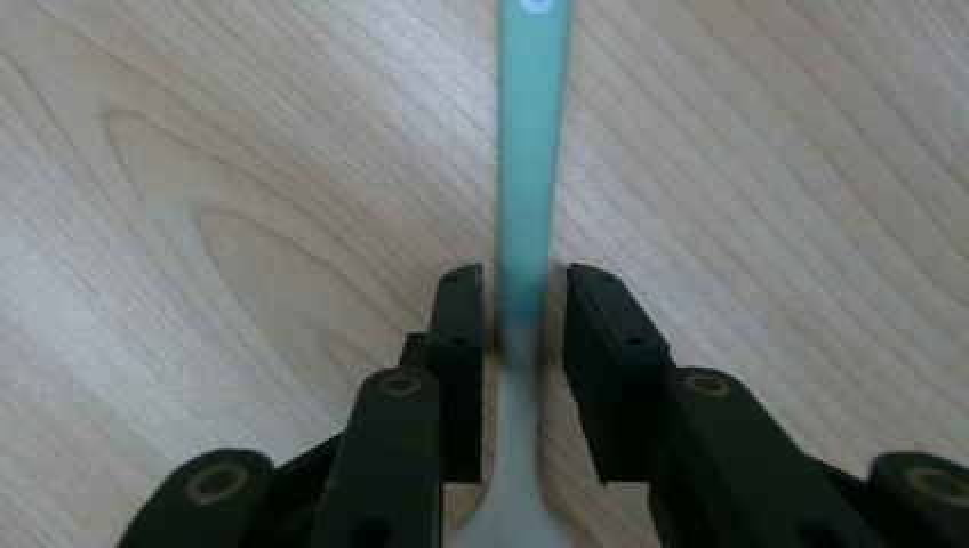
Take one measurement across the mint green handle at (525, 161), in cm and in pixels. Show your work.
Actual span ≈ 1.1 cm
Edges: (501, 160), (553, 164)
Span in pixels = √((553 - 501)² + (164 - 160)²) = 52 px
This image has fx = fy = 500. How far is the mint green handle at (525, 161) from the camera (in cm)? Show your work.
Depth = focal length · actual span / span in pixels = 500 · 1.1 / 52 = 10.6 cm
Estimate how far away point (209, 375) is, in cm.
11.4
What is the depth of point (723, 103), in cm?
11.1
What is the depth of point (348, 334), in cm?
11.5
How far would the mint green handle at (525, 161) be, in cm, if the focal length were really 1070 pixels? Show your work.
Depth = focal length · actual span / span in pixels = 1070 · 1.1 / 52 = 22.6 cm
